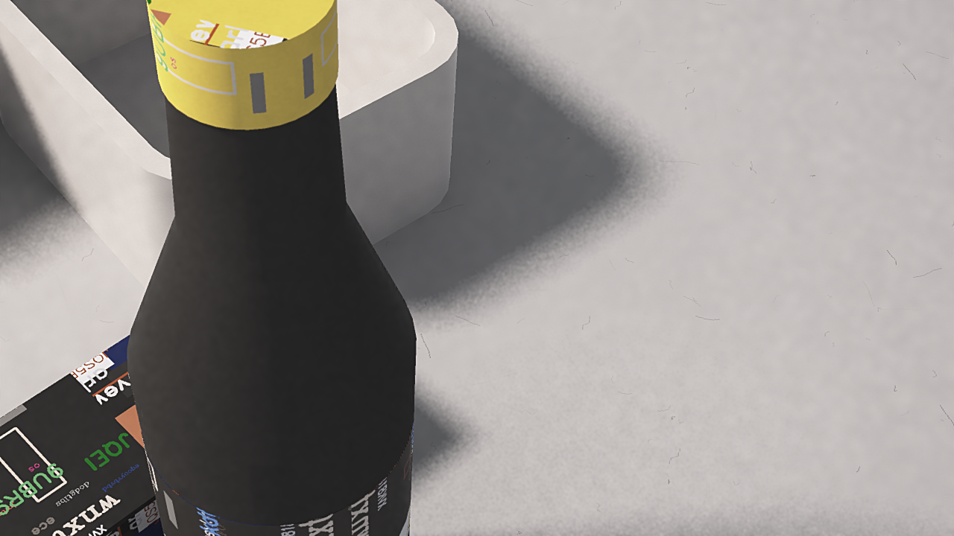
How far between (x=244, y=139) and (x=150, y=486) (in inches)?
7.11

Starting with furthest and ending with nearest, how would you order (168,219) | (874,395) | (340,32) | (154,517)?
(340,32) → (874,395) → (168,219) → (154,517)

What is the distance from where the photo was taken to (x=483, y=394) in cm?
45.6

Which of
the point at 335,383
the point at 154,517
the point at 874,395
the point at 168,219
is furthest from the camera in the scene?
the point at 874,395

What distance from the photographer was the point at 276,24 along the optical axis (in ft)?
0.709

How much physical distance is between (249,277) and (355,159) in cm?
20.9

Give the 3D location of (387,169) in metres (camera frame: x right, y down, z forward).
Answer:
(-0.030, -0.033, 0.472)

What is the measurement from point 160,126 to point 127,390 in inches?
6.01

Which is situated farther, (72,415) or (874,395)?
(874,395)

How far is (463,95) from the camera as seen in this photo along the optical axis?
21.63 inches

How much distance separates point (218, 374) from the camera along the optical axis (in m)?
0.263

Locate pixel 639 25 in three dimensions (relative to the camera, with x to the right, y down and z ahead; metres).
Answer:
(0.068, -0.101, 0.584)

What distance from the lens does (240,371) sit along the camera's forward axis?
262mm

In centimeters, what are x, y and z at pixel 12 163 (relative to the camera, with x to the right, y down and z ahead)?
(-17.0, -3.8, 51.2)

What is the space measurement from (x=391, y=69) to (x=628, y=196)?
0.099 meters

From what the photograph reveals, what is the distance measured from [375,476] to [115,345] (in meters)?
0.146

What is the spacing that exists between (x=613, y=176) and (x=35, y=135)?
0.210 m

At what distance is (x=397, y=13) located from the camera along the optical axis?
48.7 centimetres

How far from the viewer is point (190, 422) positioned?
0.271 meters

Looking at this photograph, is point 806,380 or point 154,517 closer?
point 154,517

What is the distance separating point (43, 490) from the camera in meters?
0.378

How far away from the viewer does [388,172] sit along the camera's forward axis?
1.556 feet
